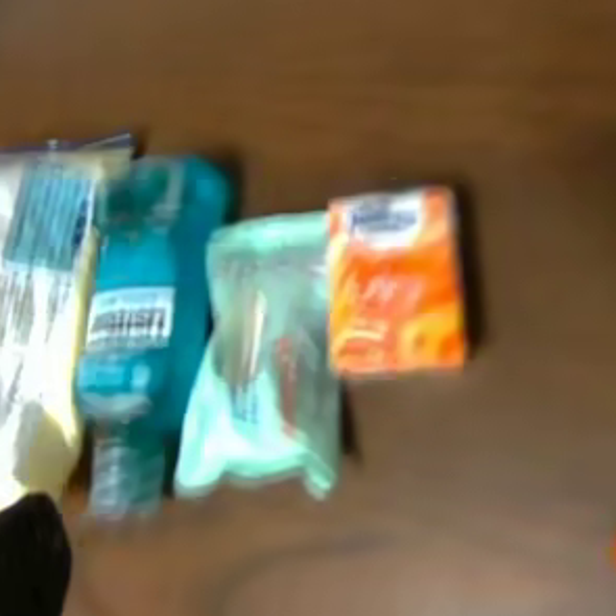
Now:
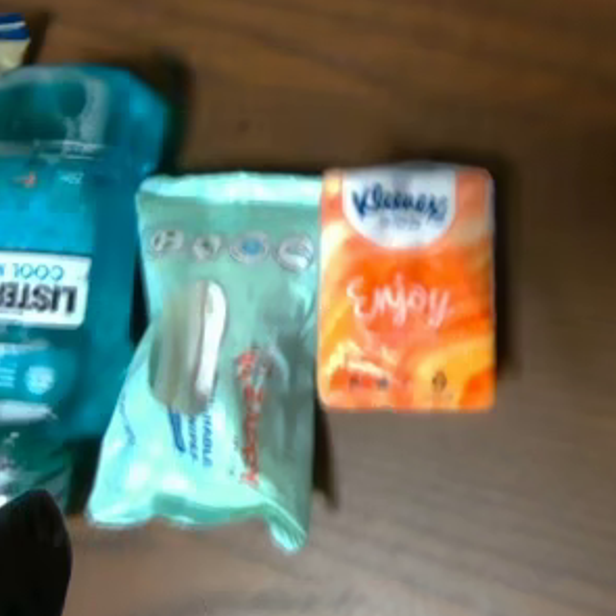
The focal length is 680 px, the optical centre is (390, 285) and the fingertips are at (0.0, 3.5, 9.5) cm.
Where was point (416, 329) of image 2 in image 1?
[400, 304]
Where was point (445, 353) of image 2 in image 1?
[422, 319]
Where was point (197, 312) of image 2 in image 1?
[248, 313]
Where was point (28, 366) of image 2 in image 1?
[132, 366]
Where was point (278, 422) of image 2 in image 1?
[310, 393]
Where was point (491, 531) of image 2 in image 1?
[480, 466]
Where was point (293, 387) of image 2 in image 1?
[321, 368]
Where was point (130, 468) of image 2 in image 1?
[204, 437]
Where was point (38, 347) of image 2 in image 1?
[139, 352]
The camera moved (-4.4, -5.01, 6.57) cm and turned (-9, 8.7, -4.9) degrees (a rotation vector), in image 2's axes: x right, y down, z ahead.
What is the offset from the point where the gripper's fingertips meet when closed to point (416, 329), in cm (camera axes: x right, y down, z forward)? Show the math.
Same point in image 1: (400, 304)
Lens distortion: small
With the camera's turn undone = (400, 304) rotated by (9, -8.7, 4.9) degrees = (299, 193)
Shift in y = 193 − 329 = -136 px
Pixels from centre = 193 − 285 = -92 px
Depth = (focal length × move down − pixels from centre × move ahead) ÷ shift = (680 × (-5.01) − (-92) × 6.57) ÷ (-136) = (-3406.8 − (-604.44)) ÷ (-136) = -2802.36 ÷ (-136) = 20.6 cm
Right of the camera = (x − centre x) × depth ÷ focal length = (416 − 390) × 20.6 ÷ 680 = 0.8 cm
Down from the camera = (y − centre y) × depth ÷ focal length = (329 − 285) × 20.6 ÷ 680 = 1.3 cm
Offset = (right, down, depth) − fingertips = (0.8, 1.3, 20.6) − (0.0, 3.5, 9.5) = (0.8, -2.2, 11.1) cm
Between the fingers? no
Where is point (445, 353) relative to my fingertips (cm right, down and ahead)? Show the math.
Same point in image 1: (422, 319)
Lens distortion: small
With the camera's turn undone = (422, 319) rotated by (9, -8.7, 4.9) degrees = (320, 210)
Shift in y = 210 − 353 = -143 px
Pixels from centre = 210 − 285 = -75 px
Depth = (focal length × move down − pixels from centre × move ahead) ÷ shift = (680 × (-5.01) − (-75) × 6.57) ÷ (-143) = (-3406.8 − (-492.75)) ÷ (-143) = -2914.05 ÷ (-143) = 20.4 cm
Right of the camera = (x − centre x) × depth ÷ focal length = (445 − 390) × 20.4 ÷ 680 = 1.6 cm
Down from the camera = (y − centre y) × depth ÷ focal length = (353 − 285) × 20.4 ÷ 680 = 2.0 cm
Offset = (right, down, depth) − fingertips = (1.6, 2.0, 20.4) − (0.0, 3.5, 9.5) = (1.6, -1.5, 10.9) cm
Between the fingers? no
